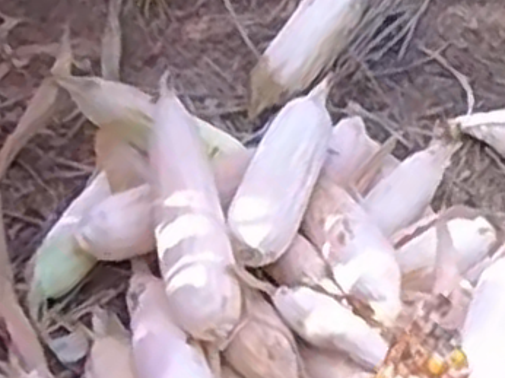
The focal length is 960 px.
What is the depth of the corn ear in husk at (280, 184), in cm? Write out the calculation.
Edges: (325, 78), (252, 268)
Real span ≈ 19.8 cm
Span in pixels = √((325 - 252)² + (268 - 78)²) = 204 px
Distance = focal length · real span / span in pixels = 960 · 19.8 / 204 = 93.2 cm
